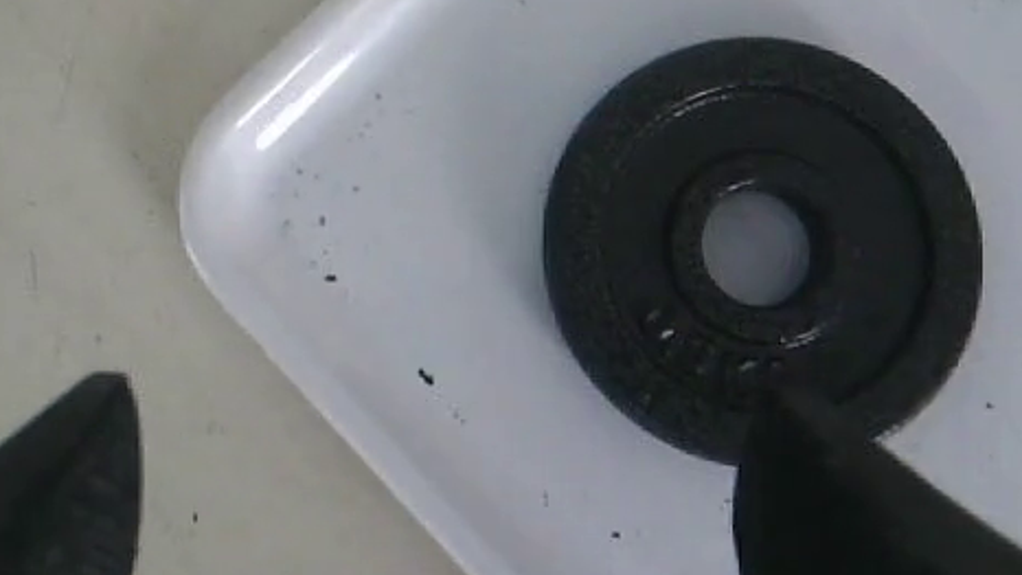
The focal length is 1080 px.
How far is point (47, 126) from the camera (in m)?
0.25
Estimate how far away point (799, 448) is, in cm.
10.2
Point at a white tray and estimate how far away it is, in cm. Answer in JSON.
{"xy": [419, 187], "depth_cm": 24.8}
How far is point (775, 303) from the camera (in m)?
0.24
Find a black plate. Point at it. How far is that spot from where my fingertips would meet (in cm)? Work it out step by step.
Where the fingertips would meet: at (452, 450), depth ≈ 12.0 cm
Black plate: at (762, 249), depth ≈ 24.2 cm
Forward = object depth − fingertip depth = 24.2 − 12.0 = 12.2 cm
Right of the fingertips ≈ 6.9 cm
Down from the fingertips ≈ -1.3 cm
Straight-line distance = √(forward² + right² + down²) = √(12.2² + 6.9² + (-1.3)²) = 14.1 cm
